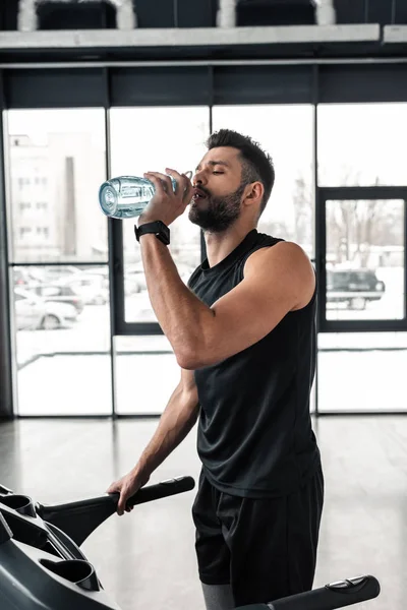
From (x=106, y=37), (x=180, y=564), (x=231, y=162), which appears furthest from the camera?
(x=106, y=37)

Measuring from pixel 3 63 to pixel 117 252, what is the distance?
1814 millimetres

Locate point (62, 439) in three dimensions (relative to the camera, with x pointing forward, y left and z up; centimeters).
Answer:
(498, 110, -106)

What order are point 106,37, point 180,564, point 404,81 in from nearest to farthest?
point 180,564 < point 106,37 < point 404,81

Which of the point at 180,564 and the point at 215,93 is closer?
the point at 180,564

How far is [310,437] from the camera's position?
4.84 ft

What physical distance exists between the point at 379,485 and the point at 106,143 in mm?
3442

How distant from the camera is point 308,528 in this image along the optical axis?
1.40 m

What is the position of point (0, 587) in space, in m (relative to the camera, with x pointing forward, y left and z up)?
(0.76, 0.24, -0.34)

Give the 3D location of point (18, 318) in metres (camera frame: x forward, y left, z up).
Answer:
(5.75, 1.67, -0.12)

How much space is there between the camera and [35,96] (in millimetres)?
5457

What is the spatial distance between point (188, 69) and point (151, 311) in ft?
6.89

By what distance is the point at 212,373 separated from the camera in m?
1.43

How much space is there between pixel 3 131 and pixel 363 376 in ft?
12.8

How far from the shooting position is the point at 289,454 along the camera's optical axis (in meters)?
1.37

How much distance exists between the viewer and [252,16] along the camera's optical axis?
5.27 metres

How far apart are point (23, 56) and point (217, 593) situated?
4883mm

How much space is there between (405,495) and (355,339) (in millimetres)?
2266

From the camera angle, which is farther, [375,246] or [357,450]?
[375,246]

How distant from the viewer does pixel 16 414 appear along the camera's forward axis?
568 cm

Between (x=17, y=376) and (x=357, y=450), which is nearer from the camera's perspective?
(x=357, y=450)

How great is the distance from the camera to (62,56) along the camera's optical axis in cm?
524

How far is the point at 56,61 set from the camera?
526 cm
